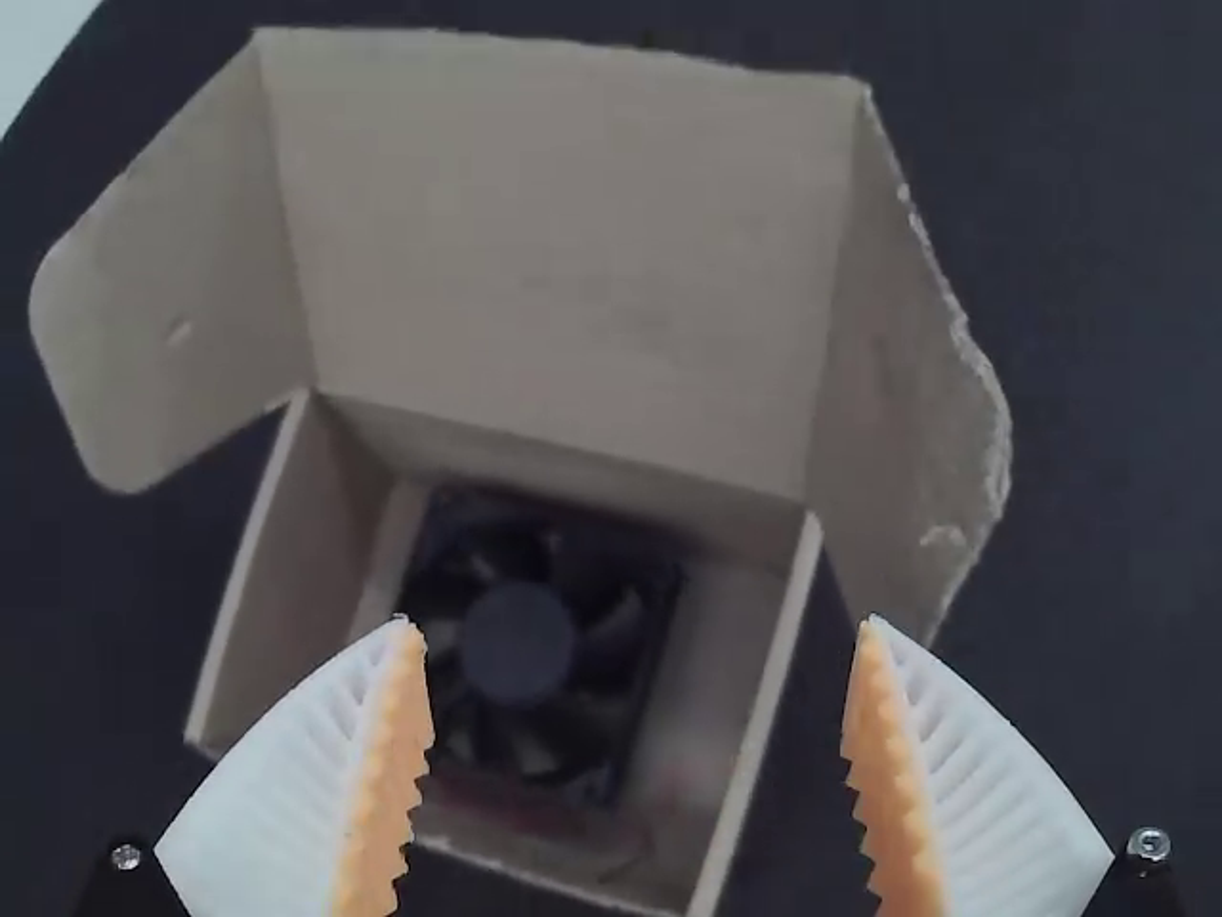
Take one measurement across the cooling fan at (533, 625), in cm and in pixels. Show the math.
Physical span ~ 10.1 cm
Edges: (502, 782), (556, 511)
Apparent span = sqrt((556 - 502)**2 + (782 - 511)**2) = 276 px
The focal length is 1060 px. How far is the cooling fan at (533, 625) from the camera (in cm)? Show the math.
Depth = focal length * physical span / apparent span = 1060 * 10.1 / 276 = 38.8 cm
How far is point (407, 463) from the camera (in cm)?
38.8
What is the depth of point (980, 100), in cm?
45.0
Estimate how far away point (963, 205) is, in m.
0.433
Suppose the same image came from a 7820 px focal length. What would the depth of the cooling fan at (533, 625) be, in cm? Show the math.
Depth = focal length * physical span / apparent span = 7820 * 10.1 / 276 = 286.2 cm
